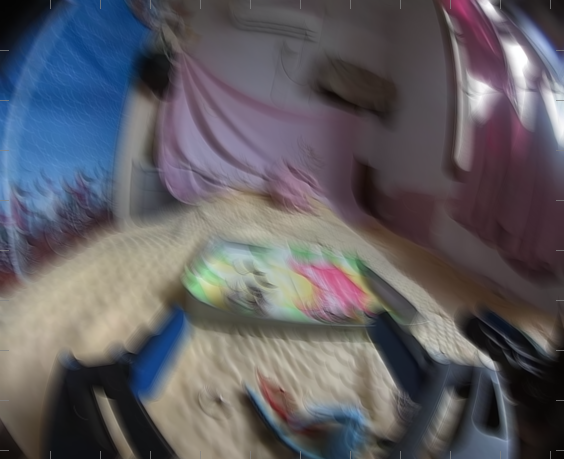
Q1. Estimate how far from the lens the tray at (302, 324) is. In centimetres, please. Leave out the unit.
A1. 24.1

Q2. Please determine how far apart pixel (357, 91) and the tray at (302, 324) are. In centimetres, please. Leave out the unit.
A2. 205.2

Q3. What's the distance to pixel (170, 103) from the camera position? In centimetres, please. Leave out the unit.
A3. 120.8

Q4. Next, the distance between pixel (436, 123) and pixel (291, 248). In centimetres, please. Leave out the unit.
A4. 150.9

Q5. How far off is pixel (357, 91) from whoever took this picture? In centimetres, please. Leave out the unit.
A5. 148.9

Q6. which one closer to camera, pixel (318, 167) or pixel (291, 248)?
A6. pixel (291, 248)

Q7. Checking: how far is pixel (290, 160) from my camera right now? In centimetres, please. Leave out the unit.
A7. 167.4

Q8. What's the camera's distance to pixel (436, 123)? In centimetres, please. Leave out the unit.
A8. 104.7

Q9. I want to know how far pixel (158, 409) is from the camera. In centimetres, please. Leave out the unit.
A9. 11.6

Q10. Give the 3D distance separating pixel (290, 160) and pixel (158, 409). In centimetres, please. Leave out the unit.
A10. 177.3

